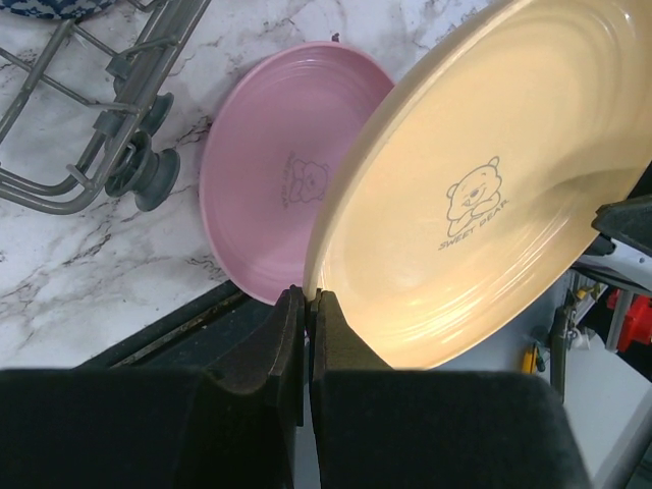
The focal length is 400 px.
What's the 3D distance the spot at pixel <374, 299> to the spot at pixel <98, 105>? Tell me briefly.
Roughly 155 mm in a straight line.
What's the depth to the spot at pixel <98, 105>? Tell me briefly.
It's roughly 179 mm from the lens.
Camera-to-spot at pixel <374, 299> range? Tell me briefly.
Looks like 194 mm.
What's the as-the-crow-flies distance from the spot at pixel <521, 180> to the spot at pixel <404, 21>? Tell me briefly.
About 211 mm apart.
